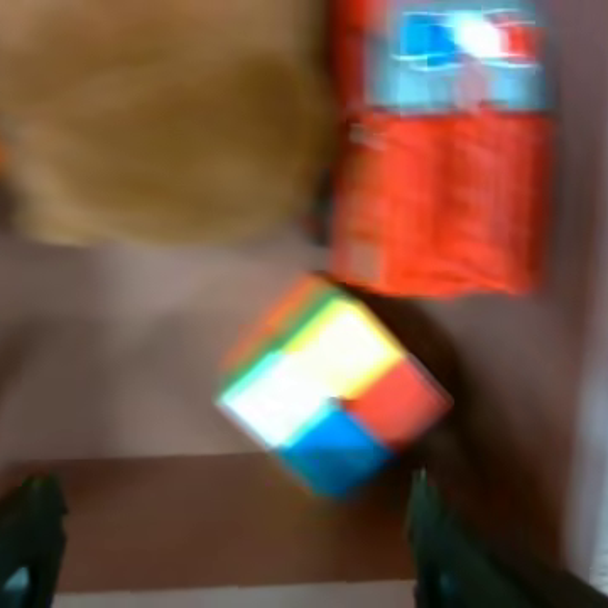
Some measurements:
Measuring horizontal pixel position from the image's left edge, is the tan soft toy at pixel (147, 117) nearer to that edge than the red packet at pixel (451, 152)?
yes
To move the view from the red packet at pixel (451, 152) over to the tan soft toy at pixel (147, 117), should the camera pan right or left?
left
